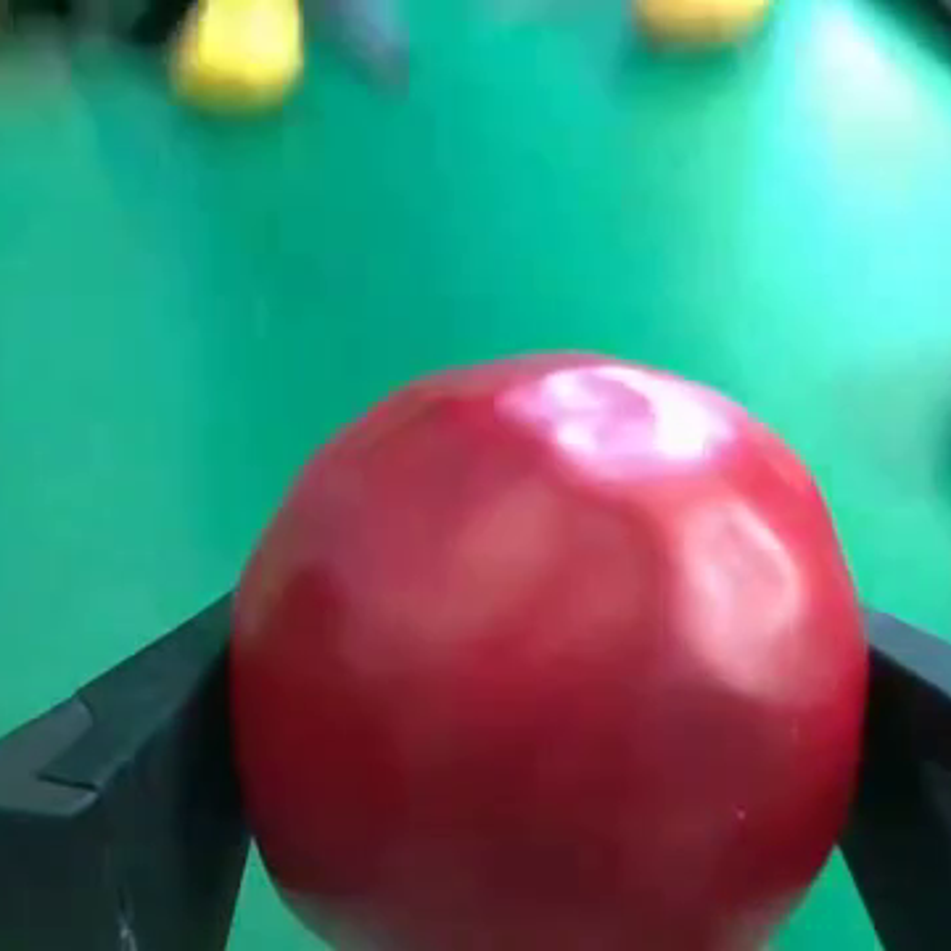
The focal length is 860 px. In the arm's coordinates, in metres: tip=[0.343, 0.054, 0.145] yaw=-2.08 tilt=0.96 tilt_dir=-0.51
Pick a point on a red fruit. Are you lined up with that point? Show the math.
Red fruit: pixel (550, 648)
Going straight down, the gripper lands at: (553, 619)
Gap right in the picture ≈ -0.004 m
Gap up in the picture ≈ -0.018 m
Picture right, in the arm's axes = (cos(yaw), sin(yaw)) = (cos(-2.08), sin(-2.08)) = (-0.487, -0.873)
Picture up, in the arm's axes = (-sin(yaw), cos(yaw)) = (0.873, -0.487)
Move = gap right * picture right + gap up * picture up = -0.004 * (-0.487, -0.873) + (-0.018) * (0.873, -0.487) = (-0.014, 0.012) m
Goal = tip + move = (0.343, 0.054) + (-0.014, 0.012) = (0.329, 0.066) m
Length of the move = sqrt((-0.014)^2 + 0.012^2) = 0.018 m
Lined up (within 0.02 m)? 0.018 < 0.02, so yes
